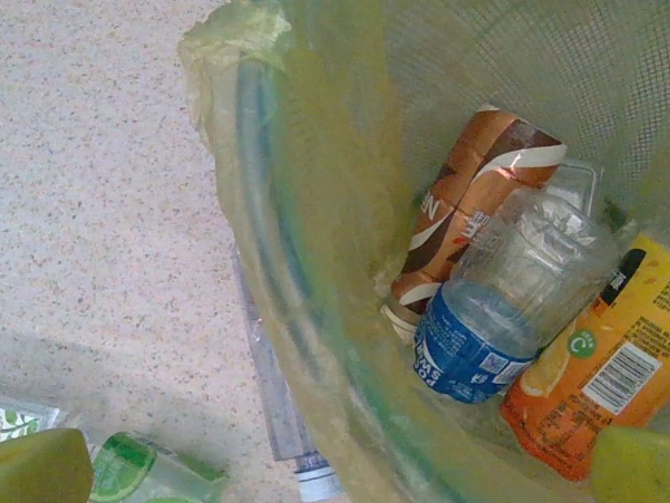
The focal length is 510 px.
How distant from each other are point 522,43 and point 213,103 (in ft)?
0.67

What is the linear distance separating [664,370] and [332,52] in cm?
20.5

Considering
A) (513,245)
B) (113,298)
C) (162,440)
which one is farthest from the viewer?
(113,298)

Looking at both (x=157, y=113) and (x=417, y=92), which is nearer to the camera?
(x=417, y=92)

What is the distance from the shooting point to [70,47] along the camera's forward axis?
0.48m

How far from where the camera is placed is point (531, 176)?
28.6cm

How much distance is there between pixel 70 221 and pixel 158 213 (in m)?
0.08

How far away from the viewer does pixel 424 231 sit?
1.047ft

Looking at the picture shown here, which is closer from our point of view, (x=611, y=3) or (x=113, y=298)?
(x=611, y=3)

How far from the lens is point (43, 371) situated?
38.5cm

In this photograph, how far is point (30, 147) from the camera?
1.470 feet

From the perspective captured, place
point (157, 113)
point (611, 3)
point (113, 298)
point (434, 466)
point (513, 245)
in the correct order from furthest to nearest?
1. point (157, 113)
2. point (113, 298)
3. point (513, 245)
4. point (611, 3)
5. point (434, 466)

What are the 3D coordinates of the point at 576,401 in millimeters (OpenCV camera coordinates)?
(120, 75, 250)

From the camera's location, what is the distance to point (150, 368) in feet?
1.25

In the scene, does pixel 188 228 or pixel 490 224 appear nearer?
pixel 490 224

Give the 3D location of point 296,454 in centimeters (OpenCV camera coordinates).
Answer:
(-2.4, 12.4, 30.7)

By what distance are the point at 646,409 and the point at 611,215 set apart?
0.18 m

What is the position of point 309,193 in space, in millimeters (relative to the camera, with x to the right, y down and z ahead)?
(-6, -13, 116)

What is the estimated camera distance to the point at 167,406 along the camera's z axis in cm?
37.0

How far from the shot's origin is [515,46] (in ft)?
0.86

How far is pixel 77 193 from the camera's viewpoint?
16.95 inches

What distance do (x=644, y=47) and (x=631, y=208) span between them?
0.431 feet

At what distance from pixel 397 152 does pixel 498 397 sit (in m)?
0.16
